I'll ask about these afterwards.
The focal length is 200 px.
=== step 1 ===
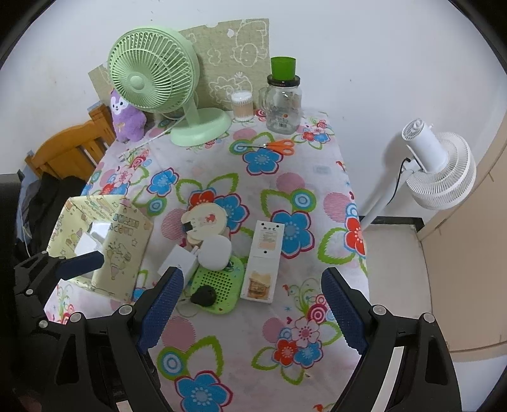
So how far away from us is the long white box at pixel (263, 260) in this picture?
268 millimetres
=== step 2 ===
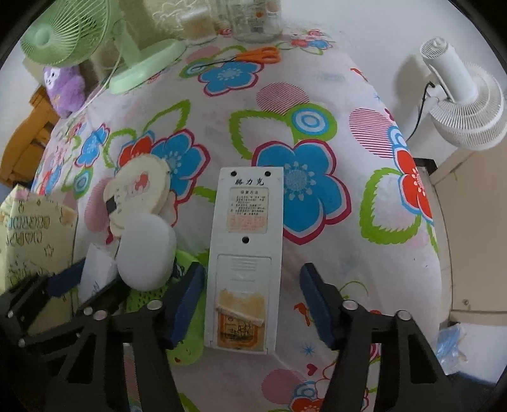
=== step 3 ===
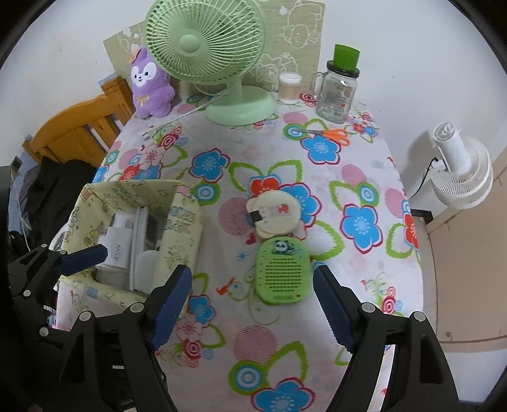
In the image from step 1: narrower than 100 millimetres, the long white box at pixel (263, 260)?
yep
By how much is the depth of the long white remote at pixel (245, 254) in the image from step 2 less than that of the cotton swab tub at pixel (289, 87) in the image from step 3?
272 millimetres
